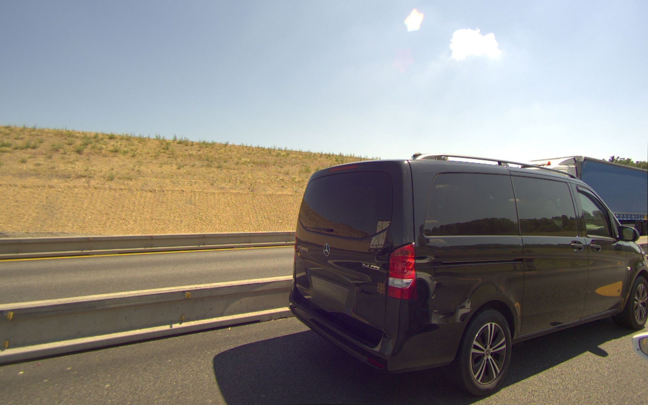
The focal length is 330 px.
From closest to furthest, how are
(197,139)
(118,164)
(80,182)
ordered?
(80,182) < (118,164) < (197,139)

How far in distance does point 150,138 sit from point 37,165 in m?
14.4

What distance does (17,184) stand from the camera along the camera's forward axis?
29023 millimetres

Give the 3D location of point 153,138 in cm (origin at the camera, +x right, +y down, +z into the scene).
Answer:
(-2497, -914, 4790)

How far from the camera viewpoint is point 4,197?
89.5ft

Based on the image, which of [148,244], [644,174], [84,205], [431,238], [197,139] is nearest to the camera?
[431,238]

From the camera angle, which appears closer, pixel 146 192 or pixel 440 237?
pixel 440 237

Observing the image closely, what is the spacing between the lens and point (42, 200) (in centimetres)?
2807

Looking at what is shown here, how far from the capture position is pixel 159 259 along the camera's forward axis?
8276 mm

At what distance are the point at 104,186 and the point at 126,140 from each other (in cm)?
1540

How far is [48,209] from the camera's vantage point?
27.5 m

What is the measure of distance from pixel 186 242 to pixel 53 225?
23.1m

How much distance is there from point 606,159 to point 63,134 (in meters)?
53.7

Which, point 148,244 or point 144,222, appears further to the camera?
point 144,222

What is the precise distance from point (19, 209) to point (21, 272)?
27379 millimetres

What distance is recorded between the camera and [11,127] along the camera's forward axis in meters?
39.6

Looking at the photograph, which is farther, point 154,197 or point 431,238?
point 154,197

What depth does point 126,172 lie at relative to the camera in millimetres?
38936

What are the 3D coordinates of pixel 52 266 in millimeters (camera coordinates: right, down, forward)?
(-5931, 1280, 7195)

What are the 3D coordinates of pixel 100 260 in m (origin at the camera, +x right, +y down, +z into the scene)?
(-5.40, 1.27, 7.93)

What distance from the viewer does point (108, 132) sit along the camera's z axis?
44886 millimetres

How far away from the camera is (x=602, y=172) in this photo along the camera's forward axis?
18.1 m

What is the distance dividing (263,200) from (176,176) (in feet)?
145
